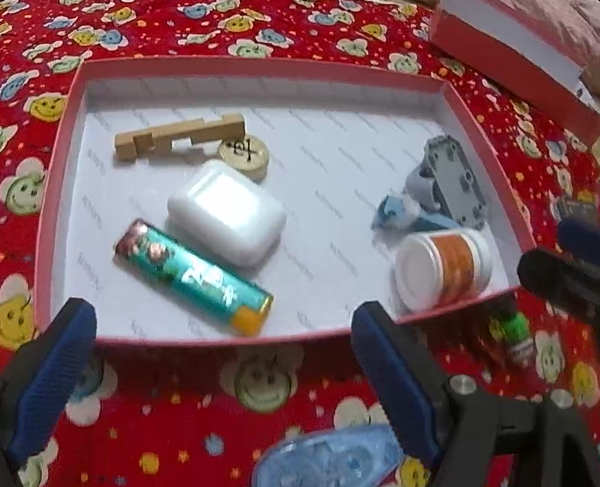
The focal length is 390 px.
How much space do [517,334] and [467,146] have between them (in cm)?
14.7

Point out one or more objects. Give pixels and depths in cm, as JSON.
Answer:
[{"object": "wooden block", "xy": [181, 133], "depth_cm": 20.1}, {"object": "white earbud case", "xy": [229, 213], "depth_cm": 18.2}, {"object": "teal lighter", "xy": [194, 275], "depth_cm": 17.3}, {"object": "blue correction tape", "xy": [325, 469], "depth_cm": 15.3}, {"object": "red tray", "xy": [63, 175], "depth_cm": 16.9}]

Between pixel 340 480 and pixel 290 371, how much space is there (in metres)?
0.059

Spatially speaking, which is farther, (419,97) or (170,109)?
(419,97)

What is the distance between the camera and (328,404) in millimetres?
175

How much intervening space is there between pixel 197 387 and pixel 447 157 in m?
0.213

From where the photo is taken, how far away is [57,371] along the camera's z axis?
0.078 meters

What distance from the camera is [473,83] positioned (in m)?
0.399

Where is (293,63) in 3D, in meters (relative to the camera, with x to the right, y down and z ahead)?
(-0.001, -0.121, 0.241)

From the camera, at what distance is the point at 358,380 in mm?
185

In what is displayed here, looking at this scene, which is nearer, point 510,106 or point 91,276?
point 91,276

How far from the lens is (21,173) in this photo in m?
0.174

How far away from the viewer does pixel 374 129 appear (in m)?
0.272

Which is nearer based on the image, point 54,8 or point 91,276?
point 91,276

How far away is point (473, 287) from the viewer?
0.189 meters

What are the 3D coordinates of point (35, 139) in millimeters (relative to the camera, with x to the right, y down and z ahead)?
(-161, -62, 187)

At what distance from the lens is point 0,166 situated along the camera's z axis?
172 millimetres

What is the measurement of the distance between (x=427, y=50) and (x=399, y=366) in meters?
0.452
